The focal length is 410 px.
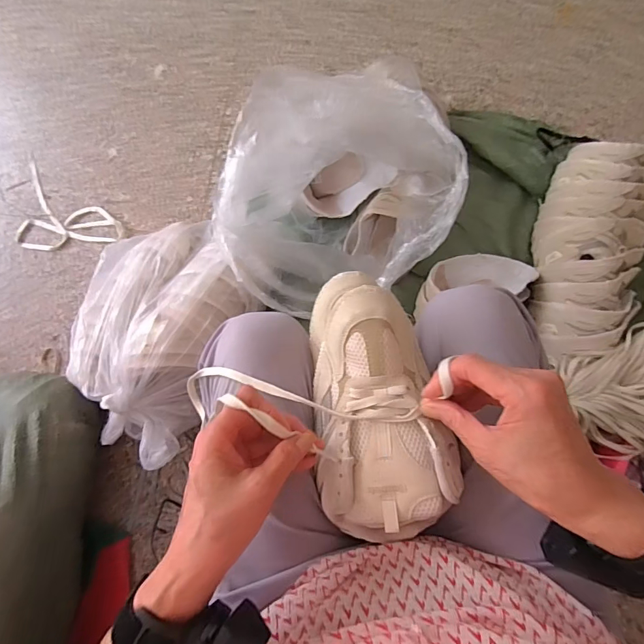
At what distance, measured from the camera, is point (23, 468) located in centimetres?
59.4

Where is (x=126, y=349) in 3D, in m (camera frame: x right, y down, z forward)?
(-0.308, 0.043, 0.640)

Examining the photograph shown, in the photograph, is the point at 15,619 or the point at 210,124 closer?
the point at 15,619

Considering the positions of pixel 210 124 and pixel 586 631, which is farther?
pixel 210 124

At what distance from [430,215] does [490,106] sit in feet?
1.496

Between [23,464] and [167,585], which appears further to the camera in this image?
[23,464]

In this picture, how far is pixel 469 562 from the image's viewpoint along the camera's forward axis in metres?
0.330

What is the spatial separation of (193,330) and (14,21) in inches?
41.19

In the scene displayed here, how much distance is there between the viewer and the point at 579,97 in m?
0.856

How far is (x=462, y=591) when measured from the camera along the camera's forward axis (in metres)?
0.309

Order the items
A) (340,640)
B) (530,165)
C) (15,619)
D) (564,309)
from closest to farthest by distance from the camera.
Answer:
(340,640) → (15,619) → (564,309) → (530,165)

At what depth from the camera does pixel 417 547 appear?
335mm

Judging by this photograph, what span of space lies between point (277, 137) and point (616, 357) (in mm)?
629

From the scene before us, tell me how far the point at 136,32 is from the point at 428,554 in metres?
1.236

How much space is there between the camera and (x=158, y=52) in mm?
977

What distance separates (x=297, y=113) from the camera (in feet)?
1.867

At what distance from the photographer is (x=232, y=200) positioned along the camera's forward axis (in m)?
0.568

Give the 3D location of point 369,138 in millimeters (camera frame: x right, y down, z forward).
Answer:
(74, -285, 632)

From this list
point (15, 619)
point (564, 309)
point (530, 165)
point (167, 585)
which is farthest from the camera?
point (530, 165)

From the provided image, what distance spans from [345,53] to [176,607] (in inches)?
41.36

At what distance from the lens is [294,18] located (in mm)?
958

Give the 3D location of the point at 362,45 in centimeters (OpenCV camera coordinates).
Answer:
(9.2, -63.4, 93.2)

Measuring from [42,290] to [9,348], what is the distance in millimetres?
137
